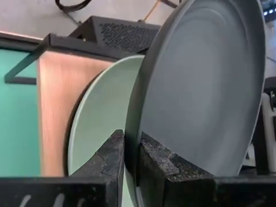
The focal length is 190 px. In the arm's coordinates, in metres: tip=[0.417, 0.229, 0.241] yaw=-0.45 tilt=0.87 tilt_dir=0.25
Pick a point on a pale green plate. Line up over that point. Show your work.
Pale green plate: at (98, 115)
Spot straight below the gripper: (61, 137)
Error right in the picture ≈ 0.040 m
Error up in the picture ≈ 0.023 m
Picture right, in the arm's axes = (cos(yaw), sin(yaw)) = (cos(-0.45), sin(-0.45)) = (0.900, -0.435)
Picture up, in the arm's axes = (-sin(yaw), cos(yaw)) = (0.435, 0.900)
Move = error right × picture right + error up × picture up = 0.040 × (0.900, -0.435) + 0.023 × (0.435, 0.900) = (0.046, 0.003) m
Goal = tip + move = (0.417, 0.229) + (0.046, 0.003) = (0.463, 0.232) m
Distance to move = √(0.046² + 0.003²) = 0.046 m
Lined up before the move (within 0.02 m)? 0.046 ≥ 0.02, so no
